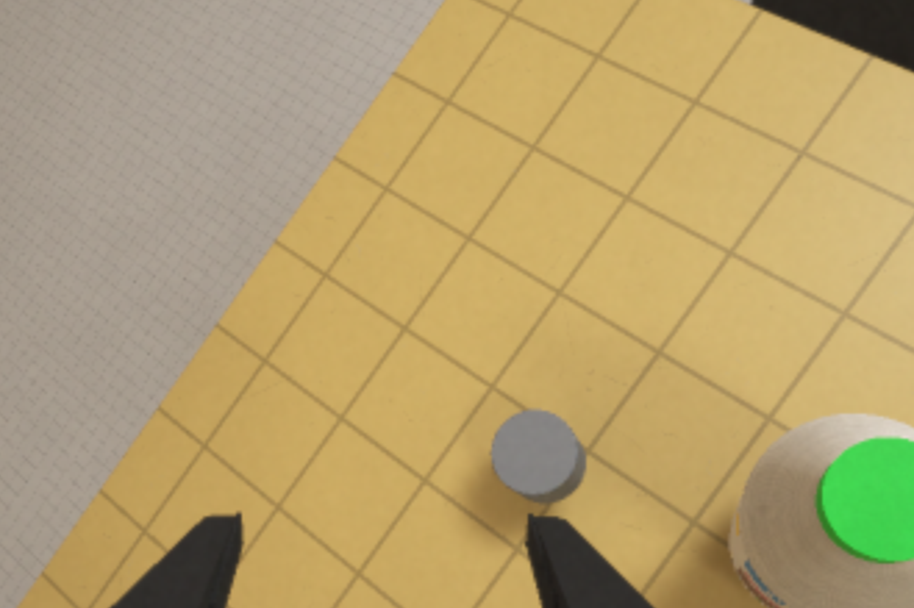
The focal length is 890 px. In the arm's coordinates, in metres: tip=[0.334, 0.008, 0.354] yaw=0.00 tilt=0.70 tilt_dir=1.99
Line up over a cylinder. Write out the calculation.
Cylinder: pixel (537, 456)
Going straight down, the gripper lands at: (579, 579)
Offset right in the image ≈ -0.012 m
Offset up in the image ≈ 0.050 m
Image right, in the arm's axes = (cos(yaw), sin(yaw)) = (cos(0.00), sin(0.00)) = (1.000, 0.000)
Image up, in the arm's axes = (-sin(yaw), cos(yaw)) = (0.000, 1.000)
Move = offset right × image right + offset up × image up = -0.012 × (1.000, 0.000) + 0.050 × (0.000, 1.000) = (-0.012, 0.050) m
Target = tip + move = (0.334, 0.008) + (-0.012, 0.050) = (0.322, 0.058) m
Length of the move = √((-0.012)² + 0.050²) = 0.051 m
Lined up already (within 0.02 m)? 0.051 ≥ 0.02, so no
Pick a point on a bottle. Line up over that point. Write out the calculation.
Bottle: pixel (862, 514)
Going straight down, the gripper lands at: (579, 579)
Offset right in the image ≈ 0.088 m
Offset up in the image ≈ 0.009 m
Image right, in the arm's axes = (cos(yaw), sin(yaw)) = (cos(0.00), sin(0.00)) = (1.000, 0.000)
Image up, in the arm's axes = (-sin(yaw), cos(yaw)) = (0.000, 1.000)
Move = offset right × image right + offset up × image up = 0.088 × (1.000, 0.000) + 0.009 × (0.000, 1.000) = (0.088, 0.009) m
Target = tip + move = (0.334, 0.008) + (0.088, 0.009) = (0.422, 0.017) m
Length of the move = √(0.088² + 0.009²) = 0.088 m
Lined up already (within 0.02 m)? 0.088 ≥ 0.02, so no
